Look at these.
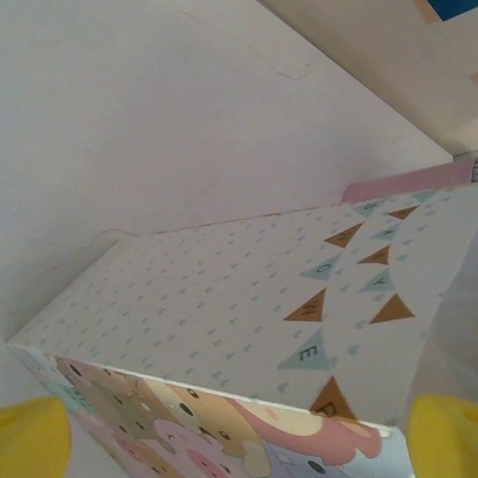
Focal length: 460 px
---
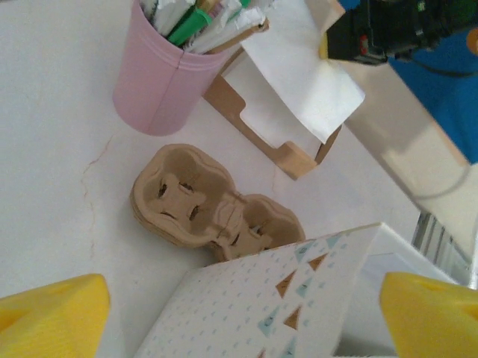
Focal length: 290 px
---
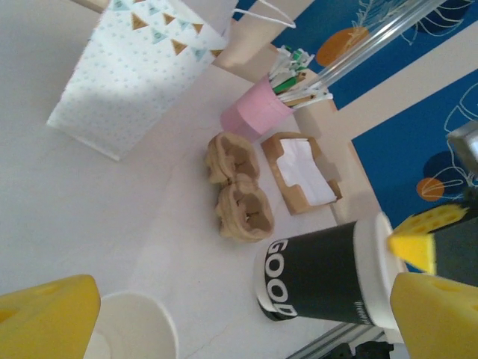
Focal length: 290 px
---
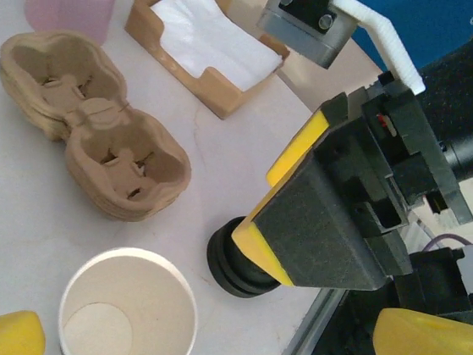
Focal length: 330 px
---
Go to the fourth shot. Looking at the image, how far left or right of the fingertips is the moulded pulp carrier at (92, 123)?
Left 10.6 centimeters.
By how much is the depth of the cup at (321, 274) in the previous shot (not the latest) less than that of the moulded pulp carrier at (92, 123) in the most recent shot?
9.5 centimeters.
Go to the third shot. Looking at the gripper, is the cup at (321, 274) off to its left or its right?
Right.
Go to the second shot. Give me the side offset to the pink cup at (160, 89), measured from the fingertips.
Left 8.8 centimeters.
